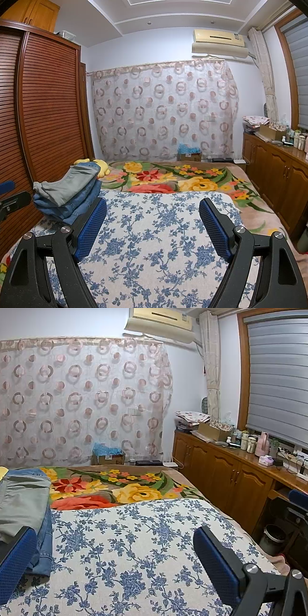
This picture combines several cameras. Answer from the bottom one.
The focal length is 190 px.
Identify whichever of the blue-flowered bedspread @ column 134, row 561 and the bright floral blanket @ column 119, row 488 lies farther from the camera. The bright floral blanket.
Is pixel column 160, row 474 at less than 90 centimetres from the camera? No.
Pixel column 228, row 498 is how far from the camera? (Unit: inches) Approx. 64.0 inches.
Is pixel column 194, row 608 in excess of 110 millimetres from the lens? Yes.
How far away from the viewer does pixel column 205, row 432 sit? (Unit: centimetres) Approx. 198.1 centimetres.
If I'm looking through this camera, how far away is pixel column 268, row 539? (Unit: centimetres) Approx. 134.5 centimetres.
